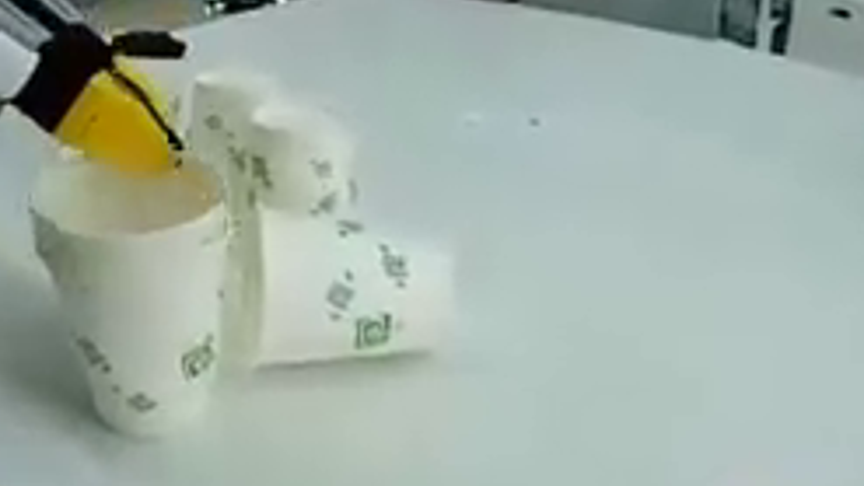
How wide should I open the fingers to get around the upright paper cup? Roughly is fine.
=> 0.06 m
What's the range from the camera to the upright paper cup? Roughly is fine.
=> 0.23 m
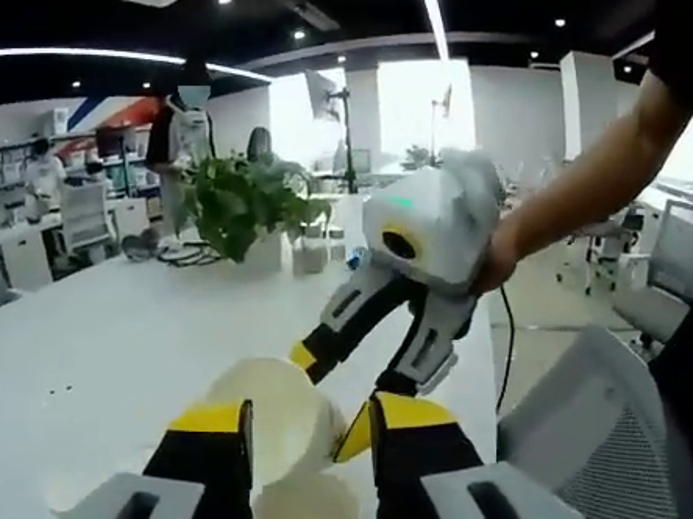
How wide should I open the fingers to get around the potted plant? Roughly is fine.
=> 0.28 m
What's the range from the camera to the potted plant? Roughly is fine.
=> 0.74 m
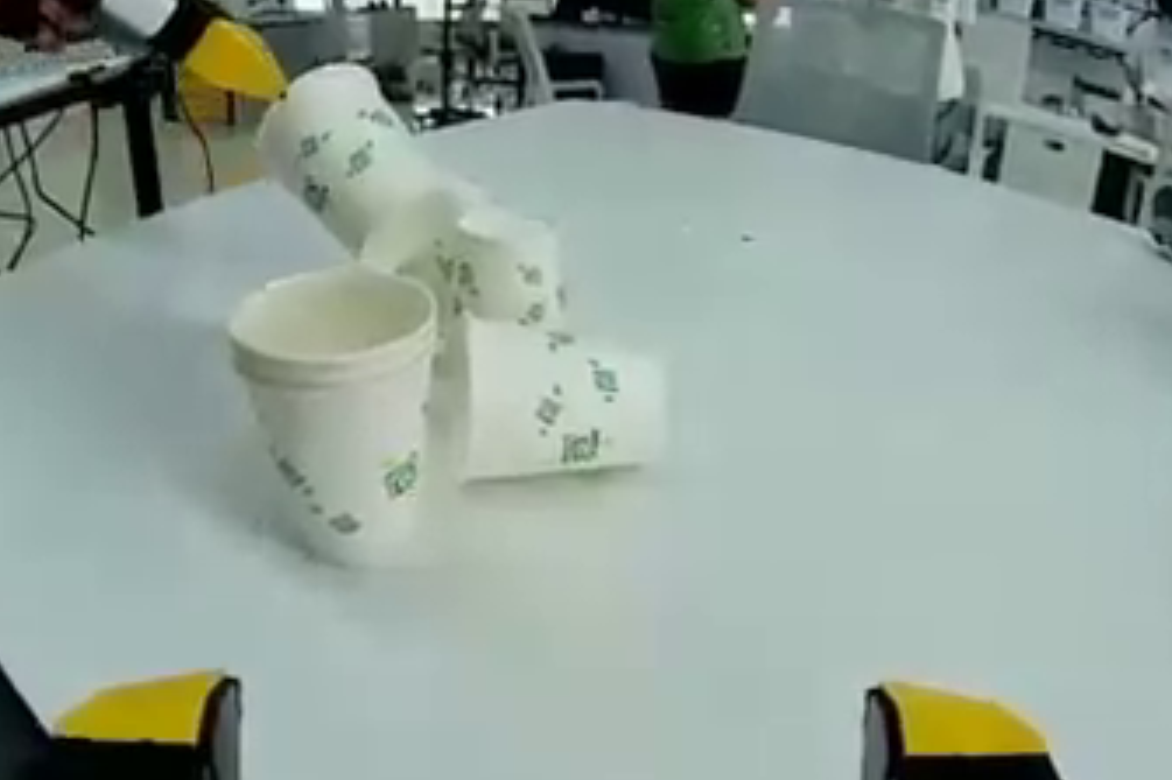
How wide should I open the fingers to get around the upright cup? Roughly is fine.
=> 0.06 m
What's the range from the camera to the upright cup? Roughly is fine.
=> 0.23 m
